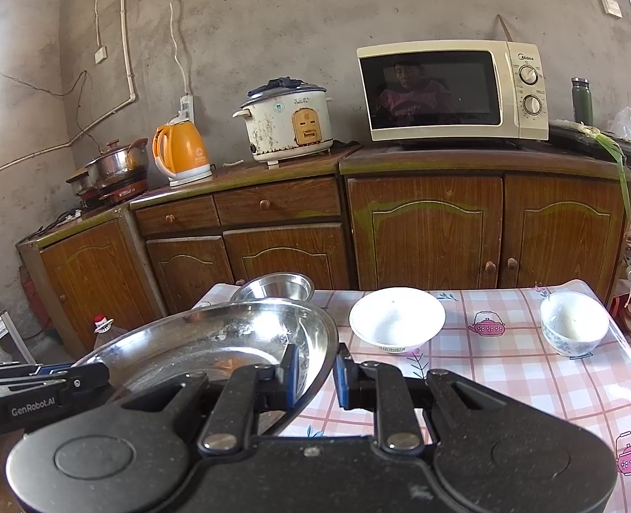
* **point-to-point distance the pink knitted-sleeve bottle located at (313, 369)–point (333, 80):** Not found
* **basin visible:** Yes
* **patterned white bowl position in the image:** (573, 327)
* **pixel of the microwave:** (453, 91)
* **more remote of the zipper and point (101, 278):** Zipper not found
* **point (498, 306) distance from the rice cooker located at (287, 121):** 75.5 centimeters
